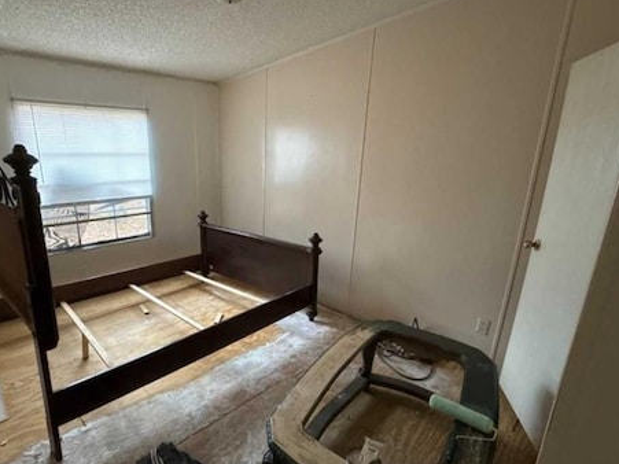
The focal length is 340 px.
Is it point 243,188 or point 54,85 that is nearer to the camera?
point 54,85

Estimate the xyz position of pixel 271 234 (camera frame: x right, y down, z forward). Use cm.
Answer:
(-47, 3, 379)

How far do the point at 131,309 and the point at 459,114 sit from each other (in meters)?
3.08

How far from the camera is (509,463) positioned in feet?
5.73

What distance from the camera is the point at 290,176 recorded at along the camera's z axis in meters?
3.45

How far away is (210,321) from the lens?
9.35 feet

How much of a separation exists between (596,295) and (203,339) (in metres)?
1.84

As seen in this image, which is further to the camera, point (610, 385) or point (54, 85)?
point (54, 85)

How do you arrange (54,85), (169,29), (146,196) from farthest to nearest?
(146,196) > (54,85) > (169,29)

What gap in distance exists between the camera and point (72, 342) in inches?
92.4

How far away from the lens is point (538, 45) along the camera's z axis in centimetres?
210

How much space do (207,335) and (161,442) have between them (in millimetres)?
605

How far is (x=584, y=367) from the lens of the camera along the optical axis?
597mm

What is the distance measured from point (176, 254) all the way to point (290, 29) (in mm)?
2748

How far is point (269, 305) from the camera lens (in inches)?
98.2

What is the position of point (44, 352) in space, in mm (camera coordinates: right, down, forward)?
(-1195, 540, 1323)

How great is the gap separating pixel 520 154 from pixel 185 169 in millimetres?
3226

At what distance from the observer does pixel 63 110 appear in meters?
2.85

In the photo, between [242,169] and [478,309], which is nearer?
[478,309]

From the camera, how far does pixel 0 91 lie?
2.47m

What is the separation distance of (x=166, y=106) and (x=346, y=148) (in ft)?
6.98

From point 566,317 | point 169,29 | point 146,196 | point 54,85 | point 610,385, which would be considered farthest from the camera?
point 146,196

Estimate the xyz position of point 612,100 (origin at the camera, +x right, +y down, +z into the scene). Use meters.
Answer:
(1.23, -0.54, 1.62)
